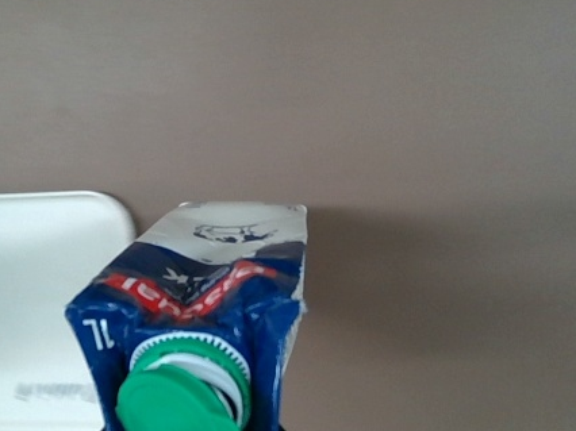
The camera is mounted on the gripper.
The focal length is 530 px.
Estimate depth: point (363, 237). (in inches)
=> around 16.1 inches
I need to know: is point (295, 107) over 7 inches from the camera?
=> yes
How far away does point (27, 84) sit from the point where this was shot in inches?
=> around 15.2 inches
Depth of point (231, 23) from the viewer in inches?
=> around 15.1 inches
